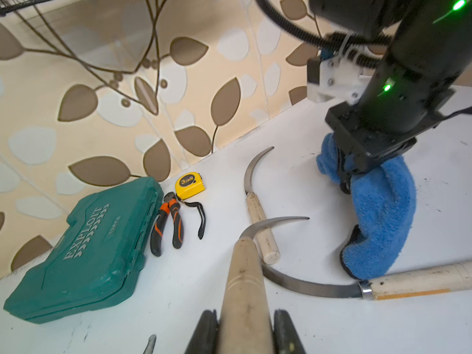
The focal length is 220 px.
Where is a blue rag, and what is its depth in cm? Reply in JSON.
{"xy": [383, 191], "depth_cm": 22.5}
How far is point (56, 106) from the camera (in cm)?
42.0
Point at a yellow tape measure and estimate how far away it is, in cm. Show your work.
Pixel: (190, 186)
Endpoints: (175, 191), (201, 178)
Apparent size = √((201 − 175)² + (191 − 178)²) = 29 px
Real size ≈ 5.7 cm
Distance = focal length × real size ÷ apparent size = 220 × 5.7 ÷ 29 = 43.2 cm
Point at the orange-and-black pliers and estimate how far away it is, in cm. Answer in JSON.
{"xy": [170, 206], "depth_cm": 42.8}
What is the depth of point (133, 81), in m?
0.456
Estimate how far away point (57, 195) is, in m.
0.487
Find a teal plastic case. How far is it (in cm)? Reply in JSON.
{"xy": [86, 276], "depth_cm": 31.1}
